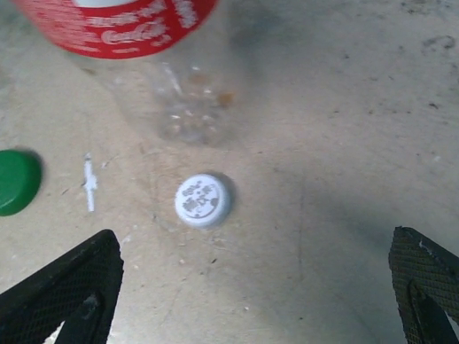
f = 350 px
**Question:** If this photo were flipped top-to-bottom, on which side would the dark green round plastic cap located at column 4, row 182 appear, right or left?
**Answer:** Left.

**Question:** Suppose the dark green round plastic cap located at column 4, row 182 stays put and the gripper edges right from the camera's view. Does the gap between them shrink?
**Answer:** No.

